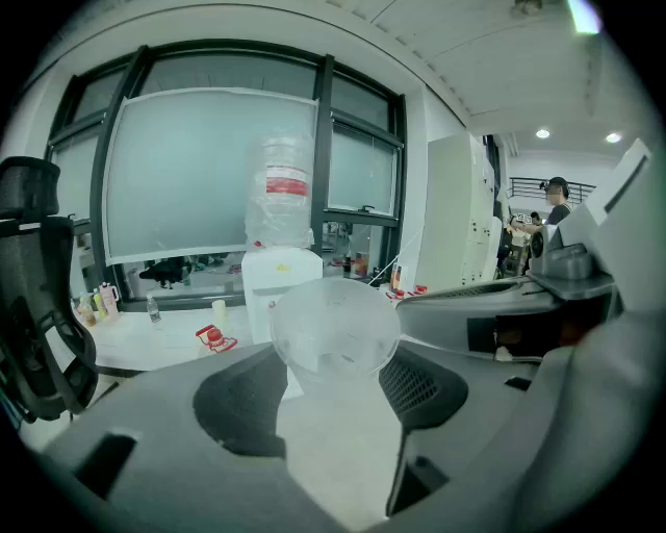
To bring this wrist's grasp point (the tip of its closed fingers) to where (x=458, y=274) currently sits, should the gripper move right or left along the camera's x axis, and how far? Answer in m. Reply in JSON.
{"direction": "right", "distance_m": 1.017}

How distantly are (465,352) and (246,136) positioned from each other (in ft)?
4.539

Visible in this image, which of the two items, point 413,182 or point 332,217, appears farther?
point 413,182

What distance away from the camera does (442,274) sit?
1.223 metres

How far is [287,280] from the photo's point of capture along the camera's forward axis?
1.861 feet

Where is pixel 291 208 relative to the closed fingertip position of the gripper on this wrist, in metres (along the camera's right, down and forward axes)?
(-0.163, -0.260, 0.439)

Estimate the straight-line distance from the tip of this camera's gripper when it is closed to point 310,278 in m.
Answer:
0.508

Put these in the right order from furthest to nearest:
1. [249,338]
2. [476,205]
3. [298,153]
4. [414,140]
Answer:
[414,140]
[476,205]
[249,338]
[298,153]

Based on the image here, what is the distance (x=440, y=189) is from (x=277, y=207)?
1387 mm

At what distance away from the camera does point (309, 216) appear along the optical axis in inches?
26.09

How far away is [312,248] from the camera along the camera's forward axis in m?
1.177

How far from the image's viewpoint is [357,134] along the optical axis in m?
1.169

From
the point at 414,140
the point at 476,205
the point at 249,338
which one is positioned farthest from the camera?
the point at 414,140

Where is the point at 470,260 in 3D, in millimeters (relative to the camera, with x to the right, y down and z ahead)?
(1160, -33, 1087)

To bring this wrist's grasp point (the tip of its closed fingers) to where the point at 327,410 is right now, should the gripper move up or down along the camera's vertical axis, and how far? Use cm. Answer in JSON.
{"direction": "down", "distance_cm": 40.9}

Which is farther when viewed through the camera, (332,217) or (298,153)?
(332,217)

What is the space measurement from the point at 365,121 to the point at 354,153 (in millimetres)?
331

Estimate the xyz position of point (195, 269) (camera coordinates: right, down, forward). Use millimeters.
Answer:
(-1284, 41, 1176)

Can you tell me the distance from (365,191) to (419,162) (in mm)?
653

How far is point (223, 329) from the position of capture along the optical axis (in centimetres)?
73.7

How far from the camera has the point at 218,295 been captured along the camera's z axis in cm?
102.6

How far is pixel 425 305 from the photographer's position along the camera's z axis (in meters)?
0.091

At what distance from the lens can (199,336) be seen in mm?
554

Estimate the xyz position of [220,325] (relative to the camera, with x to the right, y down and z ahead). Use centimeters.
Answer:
(-65.6, 35.0, 75.7)

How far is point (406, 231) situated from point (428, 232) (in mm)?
242

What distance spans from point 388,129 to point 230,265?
224.0cm

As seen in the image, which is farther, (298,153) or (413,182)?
(413,182)
